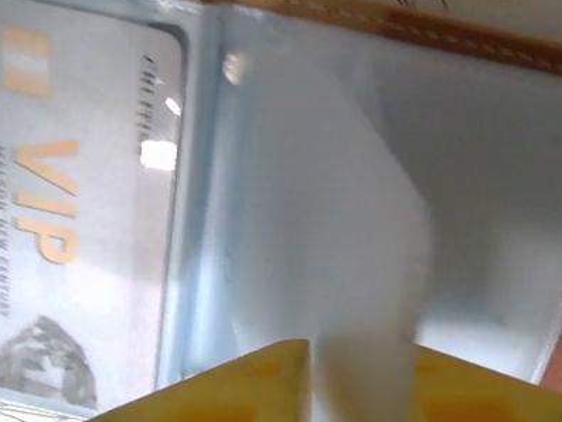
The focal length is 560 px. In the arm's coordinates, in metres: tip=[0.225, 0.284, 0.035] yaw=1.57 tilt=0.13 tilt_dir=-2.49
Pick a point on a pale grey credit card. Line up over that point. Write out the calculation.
Pale grey credit card: pixel (29, 116)
Going straight down, the gripper lands at: (347, 296)
Gap right in the picture ~ -0.058 m
Gap up in the picture ~ 0.039 m
Picture right, in the arm's axes = (cos(yaw), sin(yaw)) = (cos(1.57), sin(1.57)) = (0.001, 1.000)
Picture up, in the arm's axes = (-sin(yaw), cos(yaw)) = (-1.000, 0.001)
Move = gap right * picture right + gap up * picture up = -0.058 * (0.001, 1.000) + 0.039 * (-1.000, 0.001) = (-0.039, -0.058) m
Target = tip + move = (0.225, 0.284) + (-0.039, -0.058) = (0.186, 0.226) m
Distance to move = sqrt((-0.039)**2 + (-0.058)**2) = 0.070 m
Lined up already (within 0.02 m)? 0.070 >= 0.02, so no
